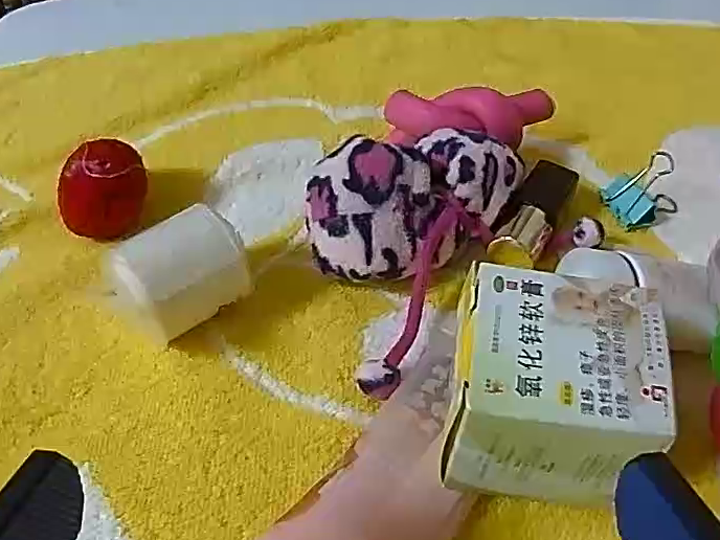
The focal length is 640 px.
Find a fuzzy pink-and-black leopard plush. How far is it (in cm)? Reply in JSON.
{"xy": [401, 203], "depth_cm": 21.9}
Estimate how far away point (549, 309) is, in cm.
15.0
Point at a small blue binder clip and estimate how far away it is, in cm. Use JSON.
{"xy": [636, 189], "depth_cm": 25.7}
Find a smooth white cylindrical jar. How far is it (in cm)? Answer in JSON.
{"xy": [186, 271], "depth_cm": 20.5}
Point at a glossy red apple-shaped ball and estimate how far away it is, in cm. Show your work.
Pixel: (99, 187)
Edge pixels: (91, 240), (112, 138)
Apparent size = sqrt((112 - 91)**2 + (240 - 138)**2) = 104 px
Physical size ~ 4.2 cm
Depth = focal length * physical size / apparent size = 640 * 4.2 / 104 = 25.8 cm
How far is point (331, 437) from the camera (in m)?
0.19
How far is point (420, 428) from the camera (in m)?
0.18
